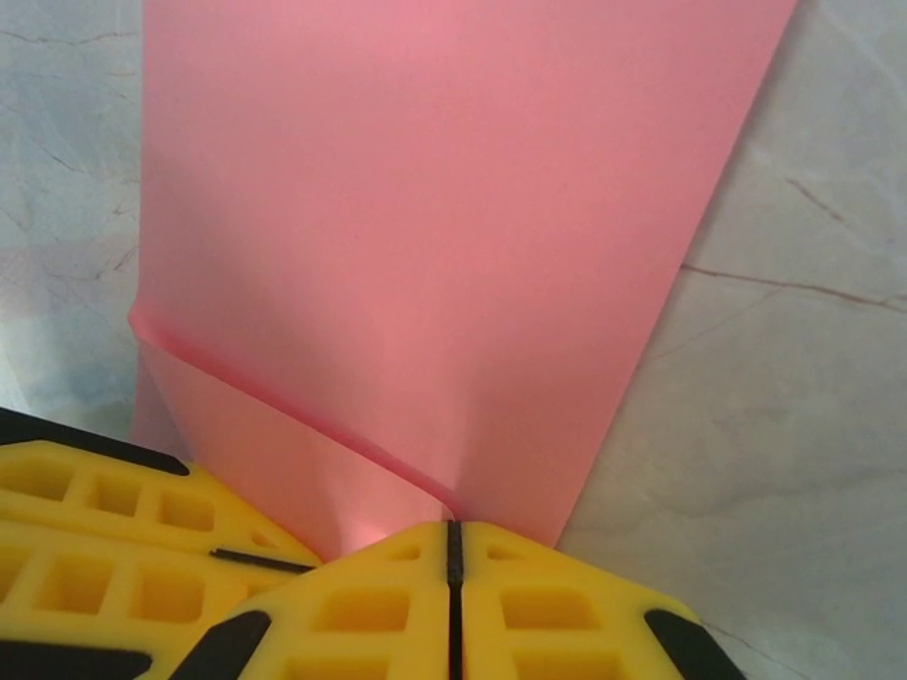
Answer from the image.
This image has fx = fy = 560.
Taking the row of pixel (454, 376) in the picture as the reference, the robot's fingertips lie below it.
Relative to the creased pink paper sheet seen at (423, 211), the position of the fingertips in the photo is lower.
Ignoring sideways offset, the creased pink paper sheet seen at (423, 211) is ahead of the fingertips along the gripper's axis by 13 millimetres.
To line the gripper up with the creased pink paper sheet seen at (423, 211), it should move 5 millimetres left and 54 millimetres up.
